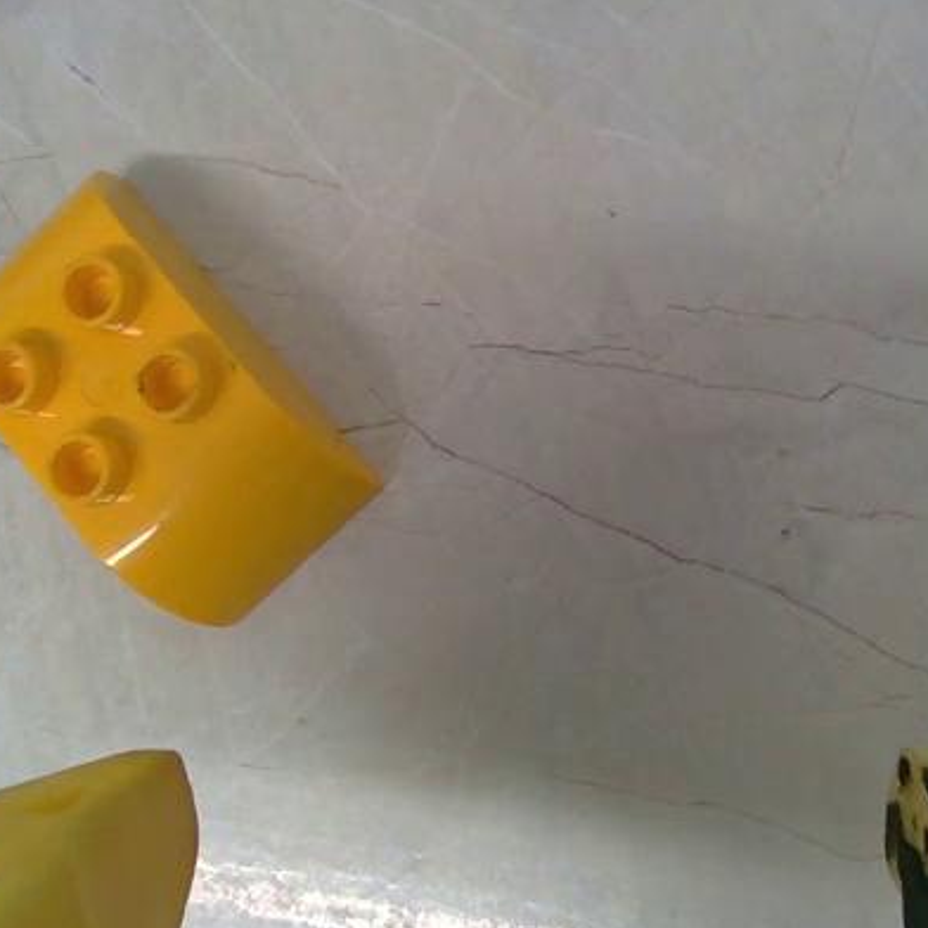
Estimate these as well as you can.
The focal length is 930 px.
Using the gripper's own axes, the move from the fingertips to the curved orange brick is 49 millimeters left, 21 millimeters up and 40 millimeters forward.
